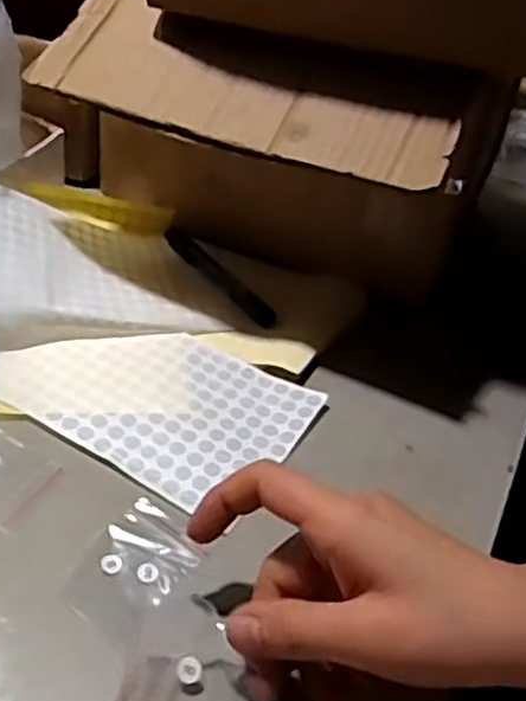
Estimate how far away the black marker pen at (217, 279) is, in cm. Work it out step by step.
Edge pixels: (167, 230), (276, 327)
True size parallel to the image plane ≈ 11.4 cm
Size in the image = √((276 − 167)² + (327 − 230)²) = 146 px
Focal length ≈ 760 px
Distance = focal length × true size / size in the image = 760 × 11.4 / 146 = 59.3 cm
